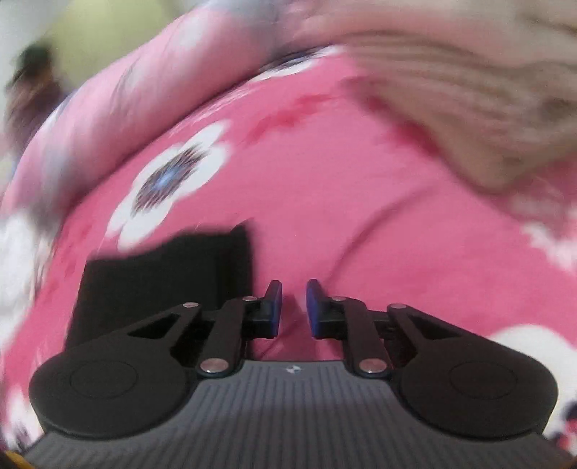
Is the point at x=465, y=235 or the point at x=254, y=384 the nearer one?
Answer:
point at x=254, y=384
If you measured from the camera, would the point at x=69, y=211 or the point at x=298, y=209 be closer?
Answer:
point at x=298, y=209
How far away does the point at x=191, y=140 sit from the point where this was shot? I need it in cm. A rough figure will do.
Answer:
45
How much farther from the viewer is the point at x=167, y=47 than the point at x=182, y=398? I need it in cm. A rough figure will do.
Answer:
42
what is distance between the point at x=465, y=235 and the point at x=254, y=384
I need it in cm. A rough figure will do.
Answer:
16
